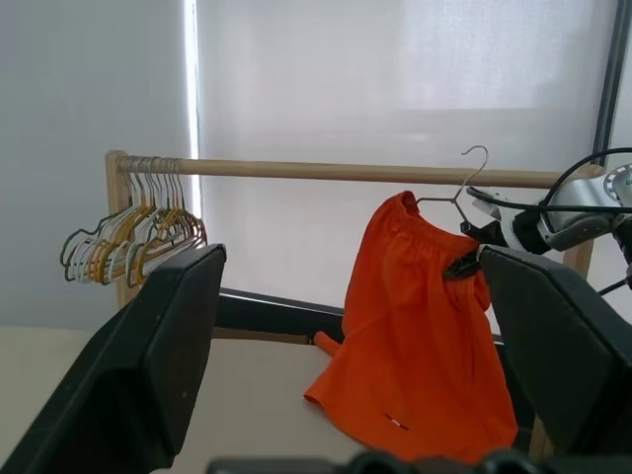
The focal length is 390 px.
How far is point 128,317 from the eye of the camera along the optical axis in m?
0.07

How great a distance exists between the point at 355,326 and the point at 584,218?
1.231ft

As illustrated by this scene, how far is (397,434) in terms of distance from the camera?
49.5 centimetres

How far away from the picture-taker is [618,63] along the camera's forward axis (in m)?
0.92

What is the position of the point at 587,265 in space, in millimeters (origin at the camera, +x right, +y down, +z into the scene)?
(394, 41, 553)

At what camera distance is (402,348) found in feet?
1.91

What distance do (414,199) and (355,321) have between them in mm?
220

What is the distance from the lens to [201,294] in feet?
0.28

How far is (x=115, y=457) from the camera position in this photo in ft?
0.21

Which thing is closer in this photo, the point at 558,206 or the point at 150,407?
the point at 150,407

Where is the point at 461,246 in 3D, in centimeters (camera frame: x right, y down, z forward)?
(19.9, 1.3, 52.1)

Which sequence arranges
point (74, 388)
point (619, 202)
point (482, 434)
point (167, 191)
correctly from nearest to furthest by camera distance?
1. point (74, 388)
2. point (619, 202)
3. point (482, 434)
4. point (167, 191)

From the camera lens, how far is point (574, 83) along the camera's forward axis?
0.99 meters

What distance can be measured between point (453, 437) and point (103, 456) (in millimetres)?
527

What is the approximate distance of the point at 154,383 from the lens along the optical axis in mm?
64

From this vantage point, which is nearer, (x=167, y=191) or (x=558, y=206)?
(x=558, y=206)

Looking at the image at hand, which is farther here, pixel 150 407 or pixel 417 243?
pixel 417 243

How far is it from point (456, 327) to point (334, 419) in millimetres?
208

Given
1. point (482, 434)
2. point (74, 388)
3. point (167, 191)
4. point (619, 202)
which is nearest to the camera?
point (74, 388)

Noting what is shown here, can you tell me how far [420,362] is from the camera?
568mm

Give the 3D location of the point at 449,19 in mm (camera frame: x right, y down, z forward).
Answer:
(364, -580, 1029)

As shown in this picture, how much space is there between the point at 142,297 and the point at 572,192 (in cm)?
44.0

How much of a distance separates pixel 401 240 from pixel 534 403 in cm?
51.5
